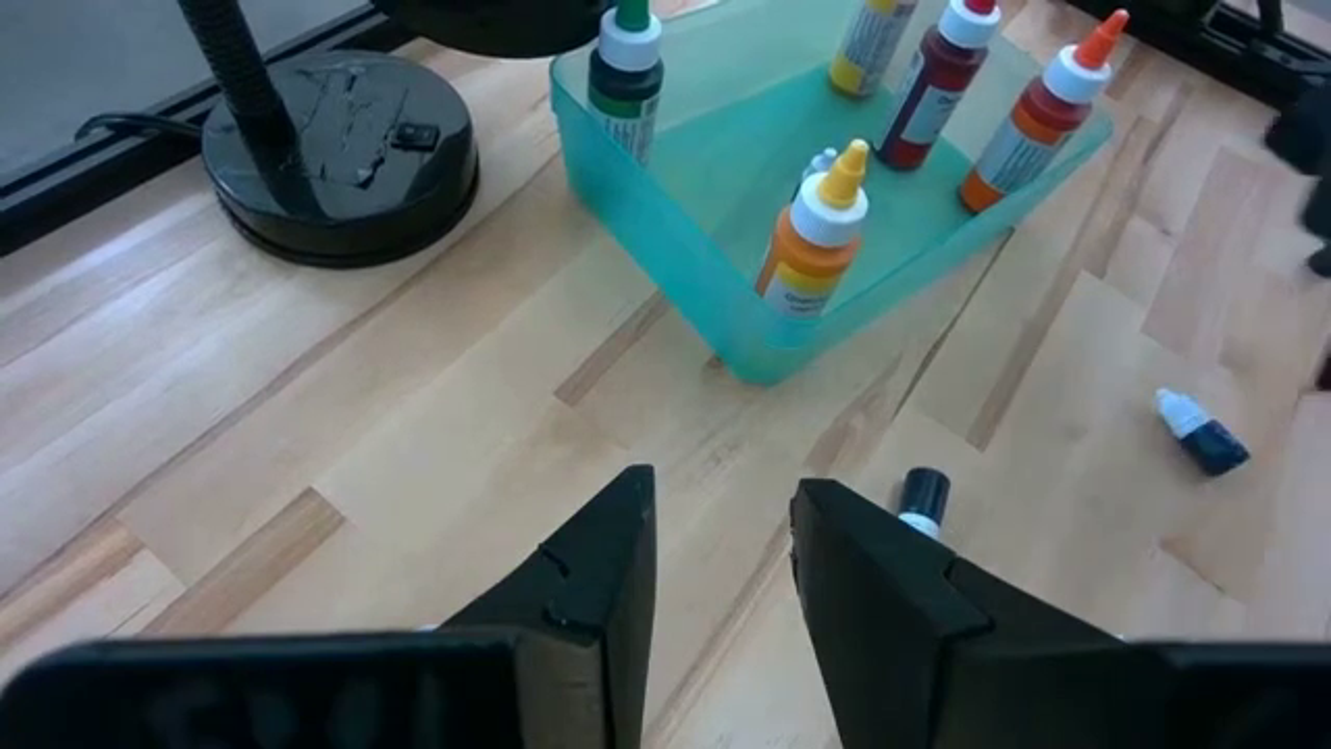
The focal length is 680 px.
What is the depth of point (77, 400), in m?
0.274
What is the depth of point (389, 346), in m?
0.306
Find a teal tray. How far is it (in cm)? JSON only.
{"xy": [751, 115], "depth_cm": 41.7}
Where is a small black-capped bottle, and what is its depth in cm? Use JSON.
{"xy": [1213, 446], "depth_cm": 32.7}
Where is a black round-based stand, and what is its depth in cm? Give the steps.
Pixel: (348, 190)
Edge pixels: (212, 180), (474, 139)
Apparent size = √((474 − 212)² + (180 − 139)²) = 265 px
True size ≈ 11.9 cm
Distance = focal length × true size ÷ apparent size = 680 × 11.9 ÷ 265 = 30.5 cm
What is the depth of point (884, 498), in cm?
30.4
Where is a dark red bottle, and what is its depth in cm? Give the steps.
Pixel: (949, 55)
Edge pixels: (910, 65), (960, 95)
Apparent size = √((960 − 910)² + (95 − 65)²) = 58 px
True size ≈ 3.1 cm
Distance = focal length × true size ÷ apparent size = 680 × 3.1 ÷ 58 = 36.3 cm
